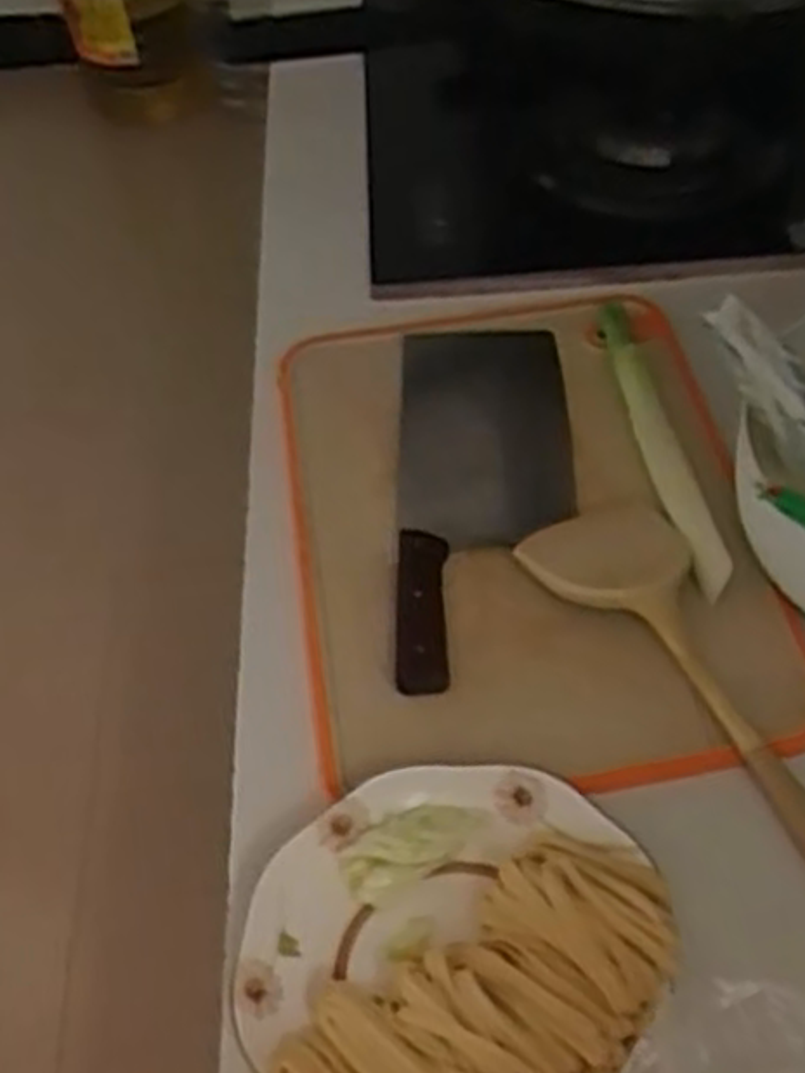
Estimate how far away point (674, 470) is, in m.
0.81
